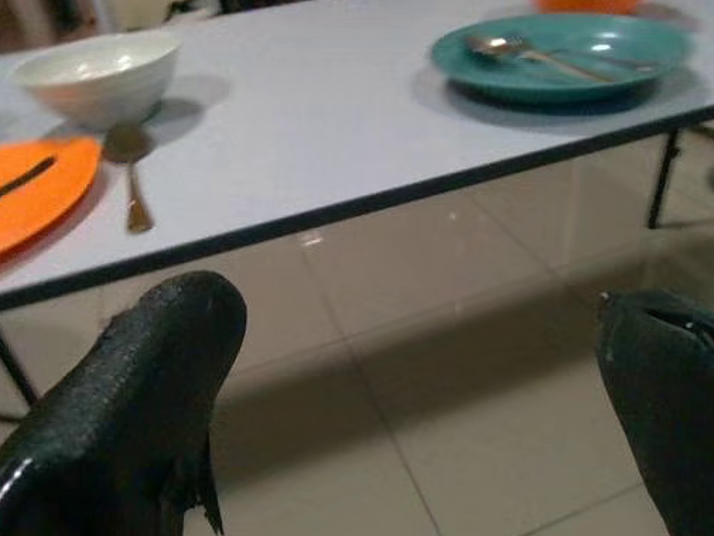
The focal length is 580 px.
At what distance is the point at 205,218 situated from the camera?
0.405 metres

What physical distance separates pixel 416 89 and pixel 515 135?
128mm

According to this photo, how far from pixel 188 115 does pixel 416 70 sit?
227 millimetres

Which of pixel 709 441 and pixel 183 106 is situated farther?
pixel 183 106

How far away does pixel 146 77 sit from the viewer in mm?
519

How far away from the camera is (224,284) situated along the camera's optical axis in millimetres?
96

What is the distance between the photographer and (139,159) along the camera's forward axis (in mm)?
490

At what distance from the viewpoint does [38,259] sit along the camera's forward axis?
38.6 centimetres

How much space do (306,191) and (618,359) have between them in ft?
1.125

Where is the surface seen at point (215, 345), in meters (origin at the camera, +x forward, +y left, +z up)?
(0.089, 0.022, -0.012)

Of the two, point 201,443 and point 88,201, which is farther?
point 88,201

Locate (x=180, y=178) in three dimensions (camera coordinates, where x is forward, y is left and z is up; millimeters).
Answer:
(457, 139, 70)

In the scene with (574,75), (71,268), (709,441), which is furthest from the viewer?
(574,75)

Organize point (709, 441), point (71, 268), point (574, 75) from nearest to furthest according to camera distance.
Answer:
point (709, 441) → point (71, 268) → point (574, 75)

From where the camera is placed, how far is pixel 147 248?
1.254ft

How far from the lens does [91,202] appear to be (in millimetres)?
436

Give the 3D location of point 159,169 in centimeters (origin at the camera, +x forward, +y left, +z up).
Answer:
(47.5, 16.2, 8.1)

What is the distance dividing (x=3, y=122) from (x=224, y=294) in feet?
2.043

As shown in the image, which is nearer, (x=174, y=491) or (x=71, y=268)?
(x=174, y=491)

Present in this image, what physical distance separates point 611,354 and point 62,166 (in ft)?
1.560

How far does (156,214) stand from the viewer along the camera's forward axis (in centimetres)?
41.7

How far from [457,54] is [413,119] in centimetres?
11.0

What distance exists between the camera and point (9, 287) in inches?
14.29
